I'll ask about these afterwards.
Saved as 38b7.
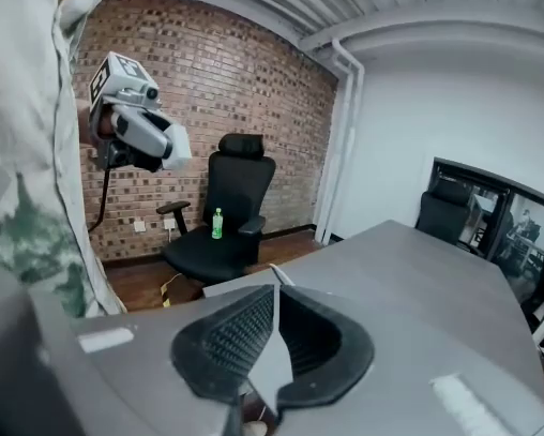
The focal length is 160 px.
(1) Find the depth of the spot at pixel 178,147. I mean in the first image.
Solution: It's roughly 14.1 centimetres from the lens.
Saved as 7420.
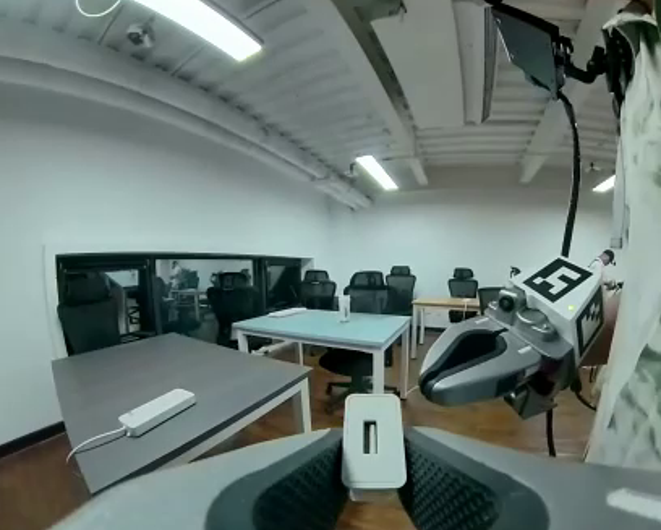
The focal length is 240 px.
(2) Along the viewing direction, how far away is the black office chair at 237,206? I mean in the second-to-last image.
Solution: Somewhere near 102.3 centimetres.
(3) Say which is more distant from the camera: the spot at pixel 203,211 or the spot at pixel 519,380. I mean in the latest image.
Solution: I think the spot at pixel 203,211.
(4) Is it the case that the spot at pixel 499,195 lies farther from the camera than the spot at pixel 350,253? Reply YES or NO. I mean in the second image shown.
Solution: NO.
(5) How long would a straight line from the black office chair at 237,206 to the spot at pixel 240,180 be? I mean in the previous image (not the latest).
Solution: It comes to 16.5 centimetres.
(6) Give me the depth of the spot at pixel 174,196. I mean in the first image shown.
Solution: 115.6 centimetres.
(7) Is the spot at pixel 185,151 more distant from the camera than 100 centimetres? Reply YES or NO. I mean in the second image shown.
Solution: YES.
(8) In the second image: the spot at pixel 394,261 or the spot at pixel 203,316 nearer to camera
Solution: The spot at pixel 203,316, I think.
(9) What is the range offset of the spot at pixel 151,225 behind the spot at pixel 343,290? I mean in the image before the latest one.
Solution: Depth difference is 79.3 centimetres.
